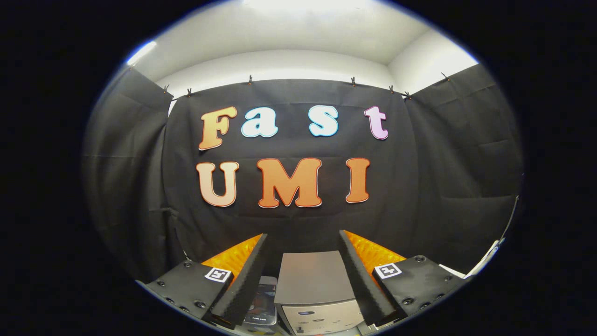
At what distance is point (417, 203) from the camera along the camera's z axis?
3.021ft

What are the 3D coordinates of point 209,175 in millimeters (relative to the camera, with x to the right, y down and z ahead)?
(-609, 8, 860)

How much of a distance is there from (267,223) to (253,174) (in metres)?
0.351

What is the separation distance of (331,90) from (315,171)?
72.6 cm

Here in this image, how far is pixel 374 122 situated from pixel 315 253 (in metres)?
1.021

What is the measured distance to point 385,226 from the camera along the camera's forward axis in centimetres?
90.4

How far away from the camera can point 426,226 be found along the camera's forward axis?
0.804 m

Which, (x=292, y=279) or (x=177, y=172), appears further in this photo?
(x=177, y=172)

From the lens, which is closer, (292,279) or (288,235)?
(292,279)

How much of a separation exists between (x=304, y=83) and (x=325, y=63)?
0.491m

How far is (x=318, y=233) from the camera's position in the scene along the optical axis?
880 mm

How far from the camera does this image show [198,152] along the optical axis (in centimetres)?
86.8

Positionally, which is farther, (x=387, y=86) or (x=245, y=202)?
(x=387, y=86)

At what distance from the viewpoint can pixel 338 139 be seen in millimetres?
931

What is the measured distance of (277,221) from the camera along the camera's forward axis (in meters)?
0.867

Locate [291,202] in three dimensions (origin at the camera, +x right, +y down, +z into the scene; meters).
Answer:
(-0.066, 0.192, 0.879)

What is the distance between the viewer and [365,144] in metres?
0.942
